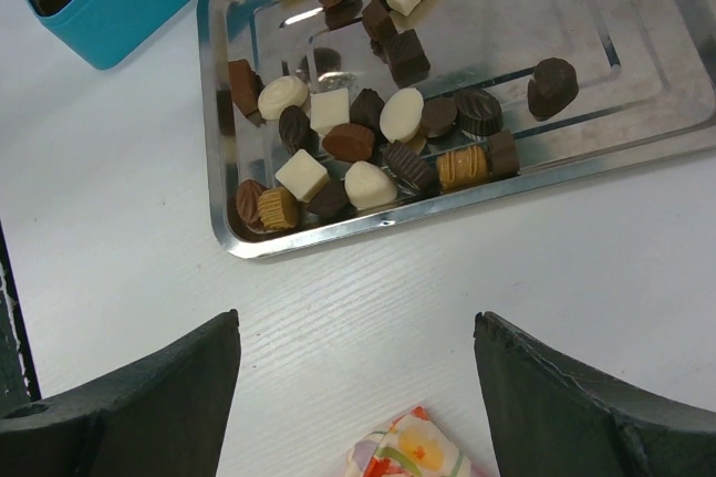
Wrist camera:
Say someone nudges the tray at (x=671, y=100) straight away from the middle of the picture. Would it slide right or left?
Right.
If you had to point to where the tray at (x=671, y=100) is, would you point right or left of centre?
Right.
